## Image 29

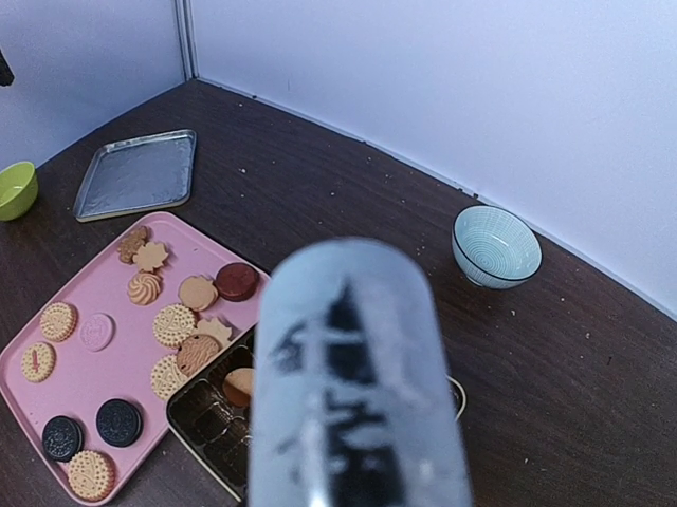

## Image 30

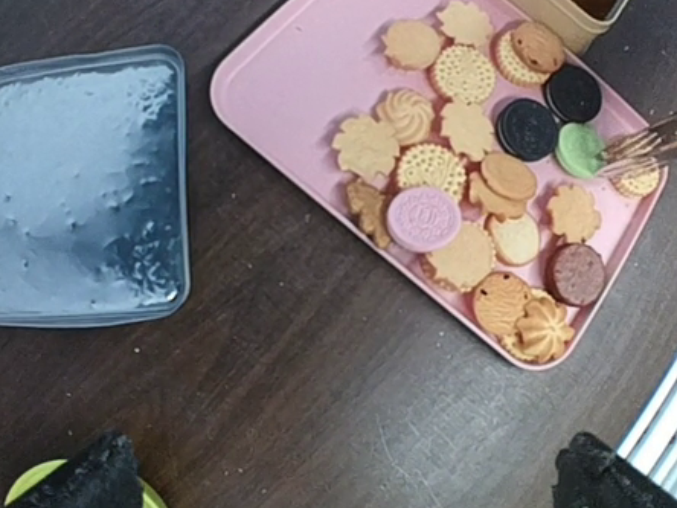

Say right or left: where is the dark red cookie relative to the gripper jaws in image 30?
right
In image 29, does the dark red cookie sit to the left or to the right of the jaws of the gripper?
left
